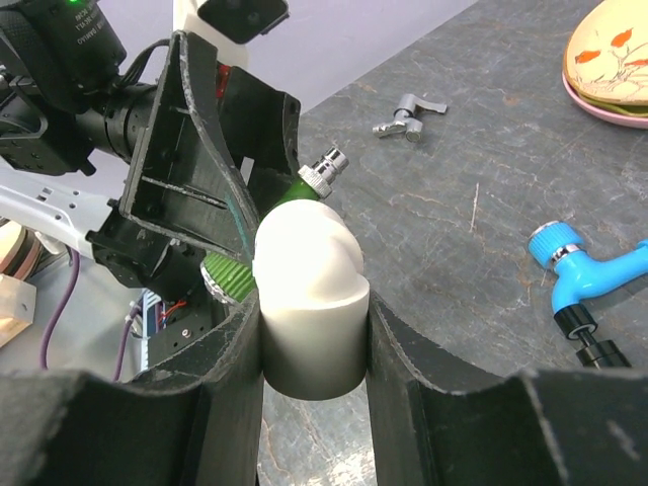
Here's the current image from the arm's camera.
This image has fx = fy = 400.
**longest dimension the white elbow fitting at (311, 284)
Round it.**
7 cm

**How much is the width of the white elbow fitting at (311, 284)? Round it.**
3 cm

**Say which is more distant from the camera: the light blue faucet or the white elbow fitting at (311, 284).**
the light blue faucet

